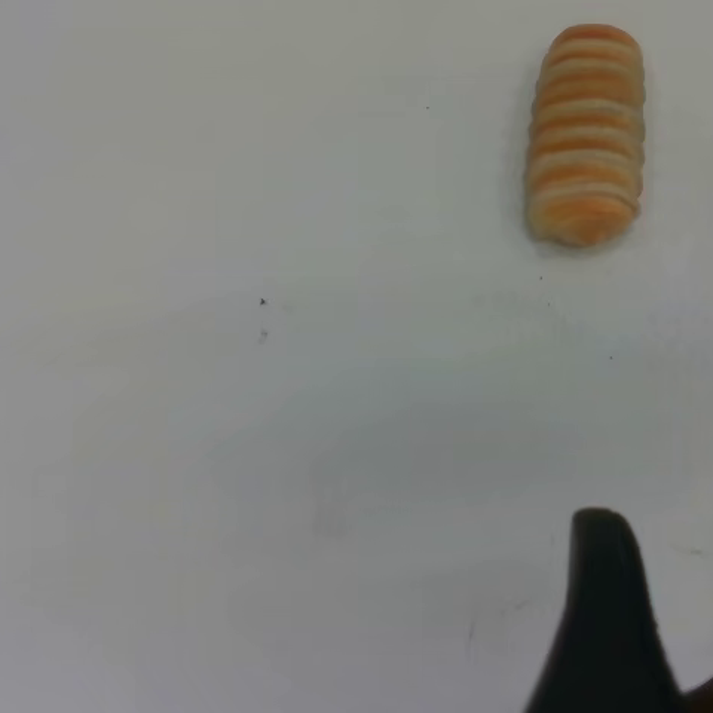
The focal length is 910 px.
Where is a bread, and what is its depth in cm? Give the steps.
Position in the image: (584, 134)
Endpoints: (529, 132), (643, 139)
Span in the image = sqrt((643 - 529)^2 + (139 - 132)^2) = 114 px
Real span: about 6.5 cm
Distance = focal length * real span / span in the image = 910 * 6.5 / 114 = 51.9 cm
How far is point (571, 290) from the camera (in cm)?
50.6
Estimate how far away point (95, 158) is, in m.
0.557
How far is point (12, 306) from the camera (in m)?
0.510
